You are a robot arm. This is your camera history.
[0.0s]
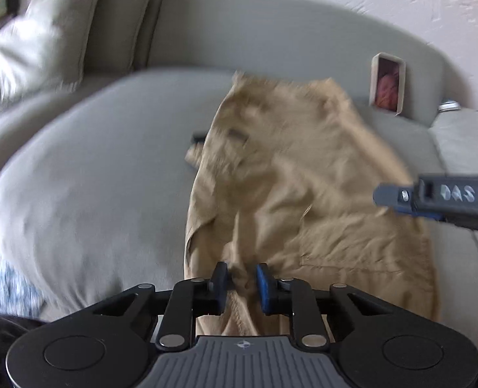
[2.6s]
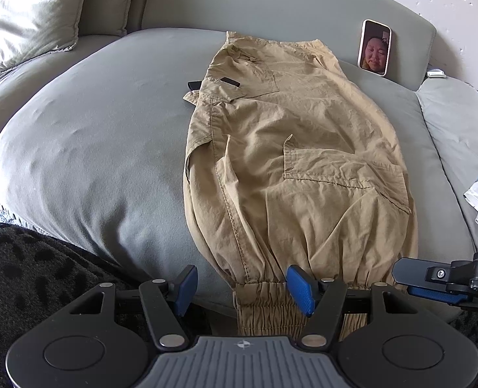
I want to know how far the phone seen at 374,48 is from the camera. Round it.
Approximately 0.50 m.
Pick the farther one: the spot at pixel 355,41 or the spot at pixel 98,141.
The spot at pixel 355,41 is farther.
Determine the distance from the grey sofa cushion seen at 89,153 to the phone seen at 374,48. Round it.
Around 0.69 m, point to point.
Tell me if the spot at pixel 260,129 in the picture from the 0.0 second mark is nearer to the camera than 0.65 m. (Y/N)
Y
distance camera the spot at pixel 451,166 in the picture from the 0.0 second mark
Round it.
Somewhere near 0.36 m.
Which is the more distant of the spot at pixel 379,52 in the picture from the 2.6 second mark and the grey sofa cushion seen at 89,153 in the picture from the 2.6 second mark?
The spot at pixel 379,52 in the picture from the 2.6 second mark, I'd say.
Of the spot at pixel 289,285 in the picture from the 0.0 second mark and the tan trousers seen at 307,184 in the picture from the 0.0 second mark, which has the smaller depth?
The closer one is the spot at pixel 289,285 in the picture from the 0.0 second mark.
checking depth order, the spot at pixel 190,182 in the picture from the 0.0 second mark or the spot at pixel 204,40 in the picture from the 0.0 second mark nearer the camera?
Closer: the spot at pixel 190,182 in the picture from the 0.0 second mark
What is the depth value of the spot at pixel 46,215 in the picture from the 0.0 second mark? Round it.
That's 0.23 m.
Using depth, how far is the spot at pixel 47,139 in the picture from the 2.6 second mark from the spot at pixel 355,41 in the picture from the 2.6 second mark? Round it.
roughly 0.72 m
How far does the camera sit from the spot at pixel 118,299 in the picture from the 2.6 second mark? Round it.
0.08 m or so.
